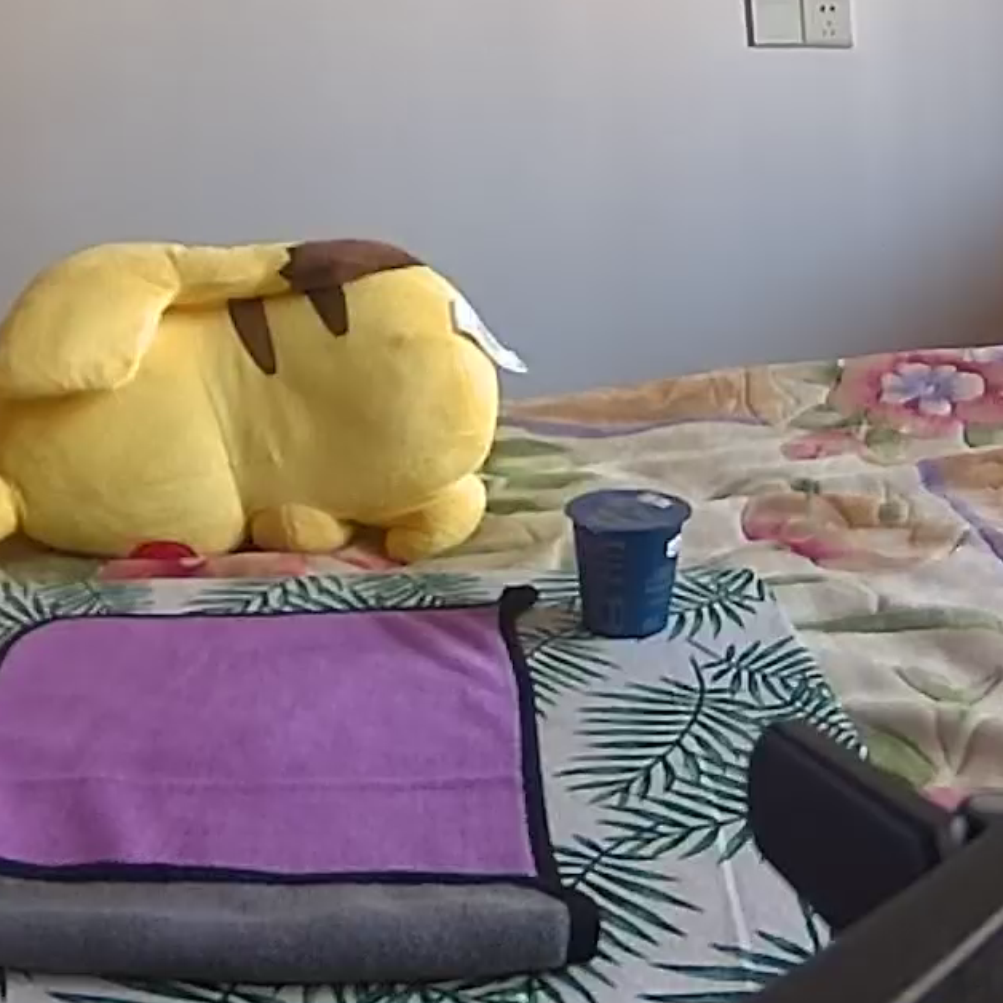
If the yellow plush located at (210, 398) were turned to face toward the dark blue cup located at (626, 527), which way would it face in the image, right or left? Right.
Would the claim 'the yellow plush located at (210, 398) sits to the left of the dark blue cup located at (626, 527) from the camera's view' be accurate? Yes.
